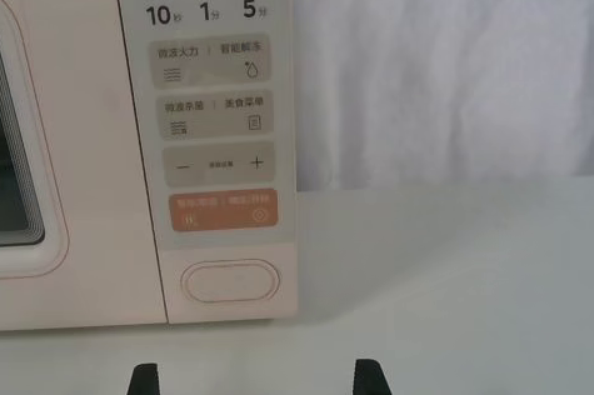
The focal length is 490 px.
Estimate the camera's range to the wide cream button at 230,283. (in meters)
0.293 m

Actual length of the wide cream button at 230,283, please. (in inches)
2.3 in

